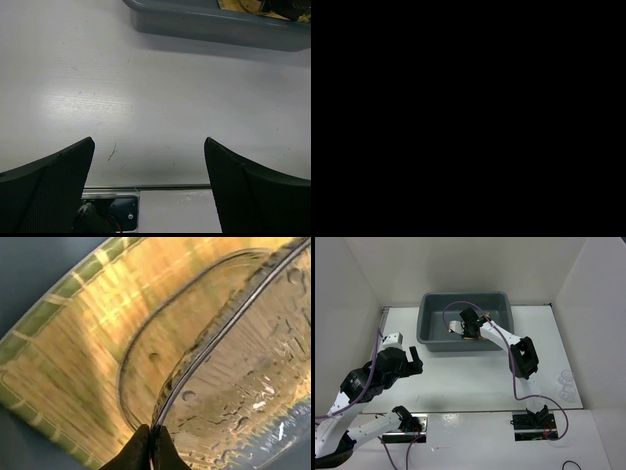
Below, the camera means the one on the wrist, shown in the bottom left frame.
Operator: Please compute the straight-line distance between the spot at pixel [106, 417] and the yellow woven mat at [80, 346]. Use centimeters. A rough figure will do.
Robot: 5 centimeters
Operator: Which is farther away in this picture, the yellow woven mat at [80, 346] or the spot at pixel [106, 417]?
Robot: The spot at pixel [106, 417], by depth.
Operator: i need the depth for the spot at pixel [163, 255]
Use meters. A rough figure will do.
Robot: The depth is 0.19 meters.
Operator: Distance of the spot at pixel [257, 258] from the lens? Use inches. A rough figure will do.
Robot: 9 inches.
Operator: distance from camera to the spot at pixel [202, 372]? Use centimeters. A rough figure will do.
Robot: 15 centimeters.
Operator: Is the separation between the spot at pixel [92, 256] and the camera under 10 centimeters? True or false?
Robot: false
